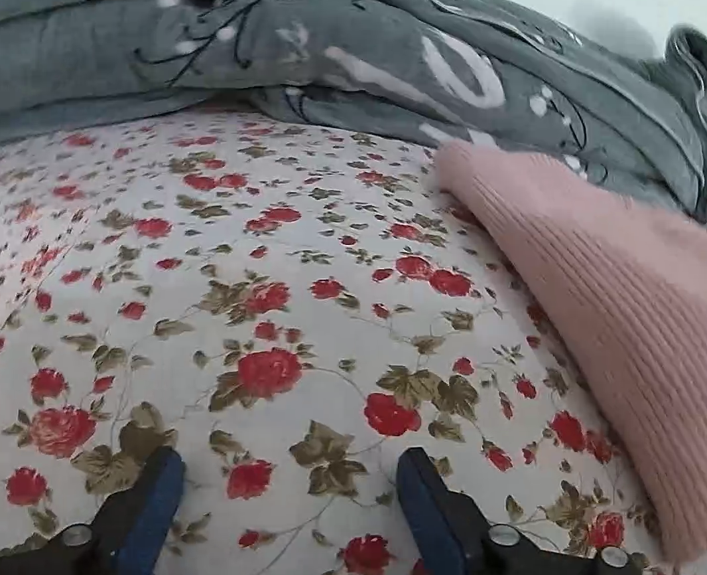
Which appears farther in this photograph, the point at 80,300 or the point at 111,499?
the point at 80,300

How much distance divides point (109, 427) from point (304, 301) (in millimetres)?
89

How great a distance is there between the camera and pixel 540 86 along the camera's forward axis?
0.357 m

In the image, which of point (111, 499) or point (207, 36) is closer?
point (111, 499)

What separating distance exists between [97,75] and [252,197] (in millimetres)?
205

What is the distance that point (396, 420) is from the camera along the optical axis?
12.5 centimetres

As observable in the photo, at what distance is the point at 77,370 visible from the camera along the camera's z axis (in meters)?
0.111

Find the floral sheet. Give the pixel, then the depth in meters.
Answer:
(178, 315), 0.142 meters

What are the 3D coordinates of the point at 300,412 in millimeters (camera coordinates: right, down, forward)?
(-16, 38, 120)

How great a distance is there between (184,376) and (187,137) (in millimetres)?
243

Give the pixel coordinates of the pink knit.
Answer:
(648, 348)

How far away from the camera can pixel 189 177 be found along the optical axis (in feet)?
0.793

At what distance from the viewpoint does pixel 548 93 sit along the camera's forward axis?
1.178ft

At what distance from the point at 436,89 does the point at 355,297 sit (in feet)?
0.843

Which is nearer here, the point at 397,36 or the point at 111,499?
the point at 111,499

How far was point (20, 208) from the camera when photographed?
0.588 feet

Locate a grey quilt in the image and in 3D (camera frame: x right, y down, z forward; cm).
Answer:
(111, 36), at (-18.2, -21.7, 24.5)

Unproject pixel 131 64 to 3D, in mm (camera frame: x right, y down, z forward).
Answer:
(-173, -196, 269)

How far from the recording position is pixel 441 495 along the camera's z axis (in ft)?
0.280

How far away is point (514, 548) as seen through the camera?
66 mm
